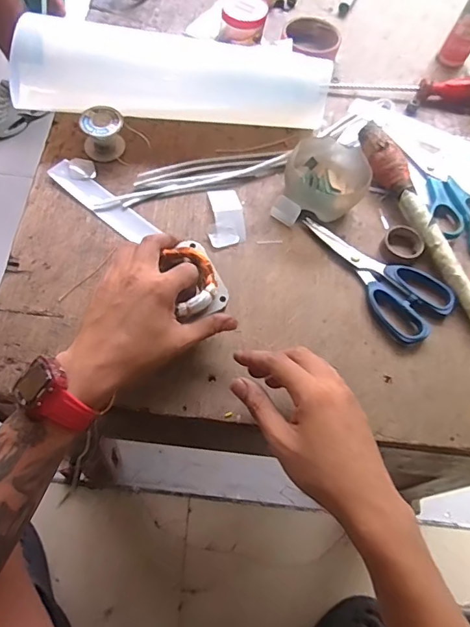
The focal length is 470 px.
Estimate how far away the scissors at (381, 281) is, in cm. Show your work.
Edge pixels: (304, 216), (429, 336)
Actual span across the view ≈ 19.0 cm
Span in the image = sqrt((429 - 304)^2 + (336 - 216)^2) = 173 px
Distance = focal length * actual span / span in the image = 470 * 19.0 / 173 = 51.6 cm
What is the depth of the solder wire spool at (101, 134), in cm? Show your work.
Edge pixels: (101, 106), (101, 162)
Actual span across the view ≈ 6.9 cm
Span in the image = 162 - 106 = 56 px
Distance = focal length * actual span / span in the image = 470 * 6.9 / 56 = 57.9 cm
